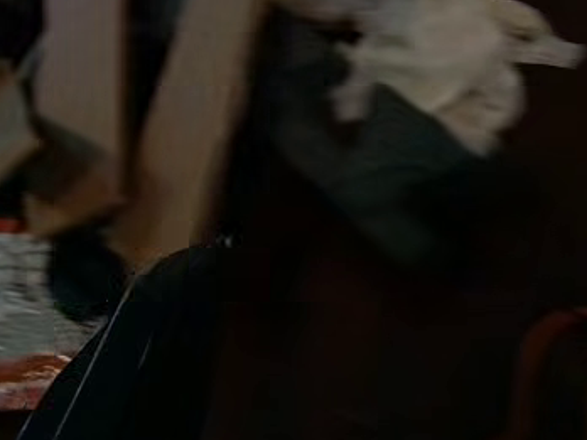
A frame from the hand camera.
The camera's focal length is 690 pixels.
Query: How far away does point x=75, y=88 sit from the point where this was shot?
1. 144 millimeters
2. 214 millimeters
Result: 2
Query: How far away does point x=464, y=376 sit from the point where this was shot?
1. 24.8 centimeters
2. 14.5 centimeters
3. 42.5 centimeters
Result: 2
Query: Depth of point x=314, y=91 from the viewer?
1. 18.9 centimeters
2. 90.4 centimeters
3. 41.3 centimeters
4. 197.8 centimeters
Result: 1
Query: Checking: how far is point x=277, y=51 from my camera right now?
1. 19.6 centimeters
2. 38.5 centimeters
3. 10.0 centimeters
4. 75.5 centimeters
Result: 1
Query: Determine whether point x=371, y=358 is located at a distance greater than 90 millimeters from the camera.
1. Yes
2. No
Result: 1
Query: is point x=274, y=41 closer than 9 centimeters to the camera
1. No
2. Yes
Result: 1
